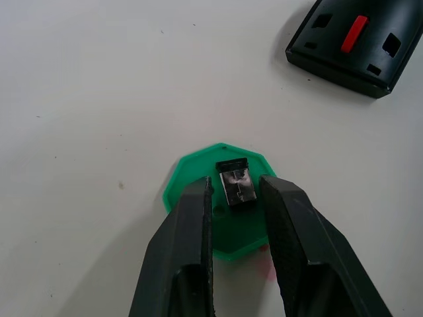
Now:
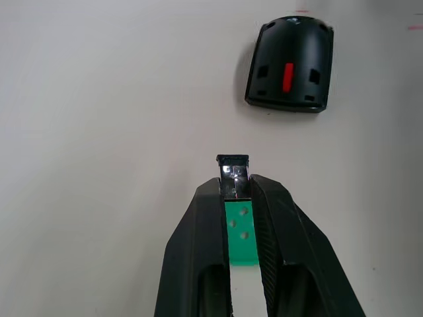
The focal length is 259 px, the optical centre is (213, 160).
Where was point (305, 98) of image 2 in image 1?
[369, 68]
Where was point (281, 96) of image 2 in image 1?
[335, 56]
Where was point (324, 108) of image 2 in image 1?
[388, 92]
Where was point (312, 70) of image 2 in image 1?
[390, 35]
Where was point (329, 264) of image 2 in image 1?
on the gripper
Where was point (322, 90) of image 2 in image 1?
[395, 66]
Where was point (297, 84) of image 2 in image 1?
[363, 46]
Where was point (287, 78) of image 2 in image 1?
[353, 35]
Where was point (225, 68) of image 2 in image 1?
[273, 16]
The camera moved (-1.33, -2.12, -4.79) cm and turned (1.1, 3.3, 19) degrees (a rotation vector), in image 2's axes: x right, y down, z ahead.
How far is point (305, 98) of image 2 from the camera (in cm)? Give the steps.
In image 1: (369, 68)
Lens distortion: small
Corrected for the turn = (369, 68) rotated by (-1.1, -3.3, -19) degrees = (313, 34)
Disparity in y = 34 - 98 = -64 px
Pixels from centre = 34 - 160 = -126 px
Depth = (focal length * move down - pixels from centre * move ahead) / disparity = (259 * (-2.12) - (-126) * (-4.79)) / (-64) = (-549.08 - 603.54) / (-64) = -1152.62 / (-64) = 18.0 cm
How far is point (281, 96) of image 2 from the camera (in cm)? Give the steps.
In image 1: (335, 56)
Lens distortion: small
Corrected for the turn = (335, 56) rotated by (-1.1, -3.3, -19) degrees = (278, 33)
Disparity in y = 33 - 96 = -63 px
Pixels from centre = 33 - 160 = -127 px
Depth = (focal length * move down - pixels from centre * move ahead) / disparity = (259 * (-2.12) - (-127) * (-4.79)) / (-63) = (-549.08 - 608.33) / (-63) = -1157.41 / (-63) = 18.4 cm
